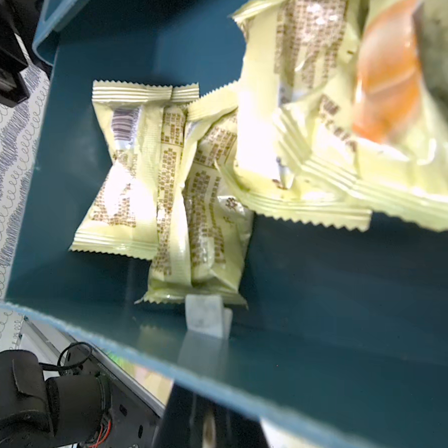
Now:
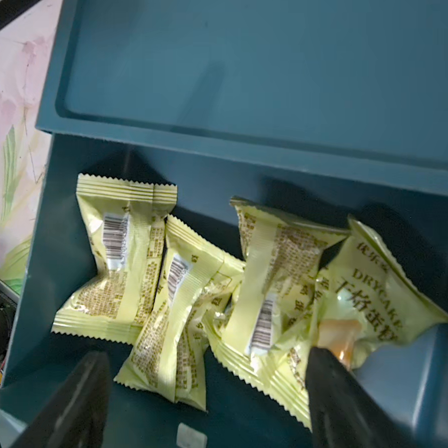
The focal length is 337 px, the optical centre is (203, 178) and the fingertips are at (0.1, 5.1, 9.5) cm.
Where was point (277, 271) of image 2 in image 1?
[294, 57]
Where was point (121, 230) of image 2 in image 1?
[131, 116]
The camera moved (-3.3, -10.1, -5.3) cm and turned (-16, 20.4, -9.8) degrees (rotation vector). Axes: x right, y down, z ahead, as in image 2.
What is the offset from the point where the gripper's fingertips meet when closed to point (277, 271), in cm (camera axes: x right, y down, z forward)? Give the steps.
Match in image 1: (294, 57)
Lens distortion: small
Without the rotation = (294, 57) rotated by (16, -20.4, 9.8) degrees = (206, -46)
Shift in y = -46 - 271 = -317 px
Pixels from centre = -46 - 178 = -224 px
Depth = (focal length · move down - pixels from centre · move ahead) / shift = (337 · (-10.1) - (-224) · (-5.3)) / (-317) = (-3403.7 - 1187.2) / (-317) = -4590.9 / (-317) = 14.5 cm
Right of the camera ≈ 3.2 cm
Down from the camera ≈ 3.7 cm
From the fingertips = (right, down, depth) - fingertips = (3.2, 3.7, 14.5) - (0.1, 5.1, 9.5) = (3.1, -1.4, 5.0) cm
Would the fingertips close on that exact spot? no
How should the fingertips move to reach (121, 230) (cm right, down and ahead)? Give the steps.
Match in image 1: (131, 116)
Lens distortion: small
Without the rotation = (131, 116) rotated by (16, -20.4, 9.8) degrees = (-4, -38)
Shift in y = -38 - 230 = -268 px
Pixels from centre = -38 - 178 = -216 px
Depth = (focal length · move down - pixels from centre · move ahead) / shift = (337 · (-10.1) - (-216) · (-5.3)) / (-268) = (-3403.7 - 1144.8) / (-268) = -4548.5 / (-268) = 17.0 cm
Right of the camera ≈ -4.1 cm
Down from the camera ≈ 2.4 cm
From the fingertips = (right, down, depth) - fingertips = (-4.1, 2.4, 17.0) - (0.1, 5.1, 9.5) = (-4.2, -2.7, 7.5) cm
Would the fingertips close on that exact spot? no
